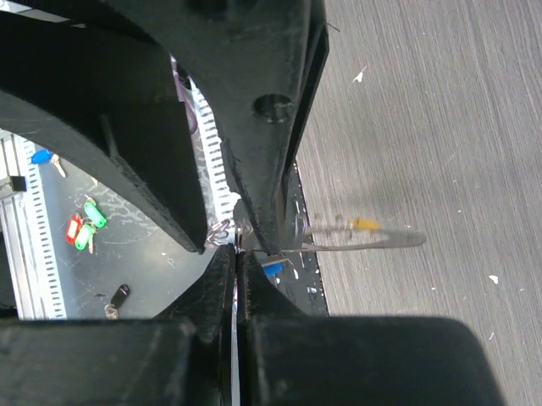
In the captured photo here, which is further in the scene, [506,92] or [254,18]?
[506,92]

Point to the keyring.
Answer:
(373, 241)

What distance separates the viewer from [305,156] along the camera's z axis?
483mm

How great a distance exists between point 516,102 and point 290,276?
325mm

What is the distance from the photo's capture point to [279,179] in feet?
0.329

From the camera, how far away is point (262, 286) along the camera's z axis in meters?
0.096

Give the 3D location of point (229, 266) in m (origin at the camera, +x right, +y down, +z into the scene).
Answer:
(-0.013, 0.020, 0.114)

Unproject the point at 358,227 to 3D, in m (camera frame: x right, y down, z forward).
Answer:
(0.107, 0.031, 0.459)

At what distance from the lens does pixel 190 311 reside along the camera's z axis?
79mm

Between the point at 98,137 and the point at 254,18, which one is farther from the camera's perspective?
the point at 98,137

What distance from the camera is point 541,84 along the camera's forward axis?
403 mm

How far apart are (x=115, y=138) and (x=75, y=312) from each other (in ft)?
2.101

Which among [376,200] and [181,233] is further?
[376,200]

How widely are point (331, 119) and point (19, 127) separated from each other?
0.425 meters

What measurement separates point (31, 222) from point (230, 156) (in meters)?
0.699

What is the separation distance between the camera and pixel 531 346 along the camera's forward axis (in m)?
0.415

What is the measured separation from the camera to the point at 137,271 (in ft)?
1.867

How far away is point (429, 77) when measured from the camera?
0.434 m
